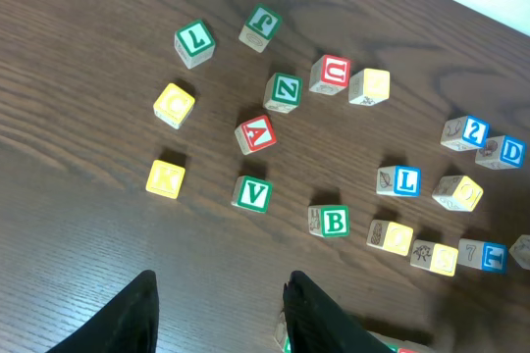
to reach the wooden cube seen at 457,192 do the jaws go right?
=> Yes
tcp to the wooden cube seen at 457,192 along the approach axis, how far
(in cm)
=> The approach depth from the fingertips to the wooden cube seen at 457,192 is about 23.1 cm.
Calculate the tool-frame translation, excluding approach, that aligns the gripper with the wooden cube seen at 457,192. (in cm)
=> To center the wooden cube seen at 457,192 on the tool axis, the gripper moves 26.0 cm right and 9.4 cm down.
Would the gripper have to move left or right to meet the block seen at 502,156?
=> With the gripper as reference, the block seen at 502,156 sits to the right.
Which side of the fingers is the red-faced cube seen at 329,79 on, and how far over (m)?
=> Measured left/right from the fingertips, the red-faced cube seen at 329,79 sits 0.113 m right.
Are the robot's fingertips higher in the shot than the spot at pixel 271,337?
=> Yes.
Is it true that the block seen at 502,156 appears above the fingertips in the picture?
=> Yes.
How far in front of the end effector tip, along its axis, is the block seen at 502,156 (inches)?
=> The remaining forward travel before the fingers are even with the block seen at 502,156 is 10.2 in.
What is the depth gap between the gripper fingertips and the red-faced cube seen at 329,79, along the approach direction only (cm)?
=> Along where the gripper points, the separation between its tips and the red-faced cube seen at 329,79 is 26.8 cm.
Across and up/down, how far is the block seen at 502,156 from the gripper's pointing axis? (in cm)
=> To line the gripper up with the block seen at 502,156 in its own frame, it should move 31.8 cm right and 6.3 cm down.
